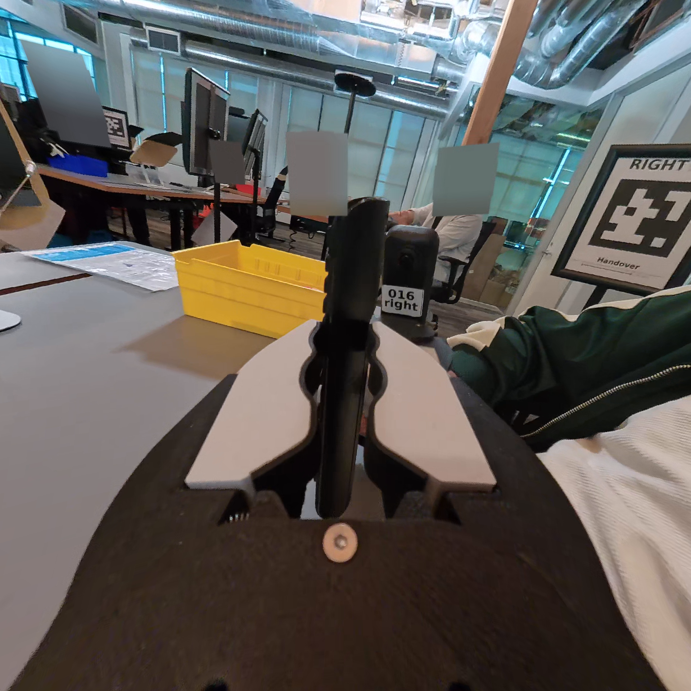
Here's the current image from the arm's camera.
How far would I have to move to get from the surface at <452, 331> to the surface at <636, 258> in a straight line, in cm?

230.9 centimetres

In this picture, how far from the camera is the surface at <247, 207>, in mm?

3957 millimetres

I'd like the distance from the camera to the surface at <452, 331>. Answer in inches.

116.6 inches

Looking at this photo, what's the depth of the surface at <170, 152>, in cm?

231.4 centimetres

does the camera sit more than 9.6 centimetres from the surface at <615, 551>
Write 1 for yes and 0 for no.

1

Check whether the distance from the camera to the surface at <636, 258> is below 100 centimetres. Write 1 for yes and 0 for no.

1

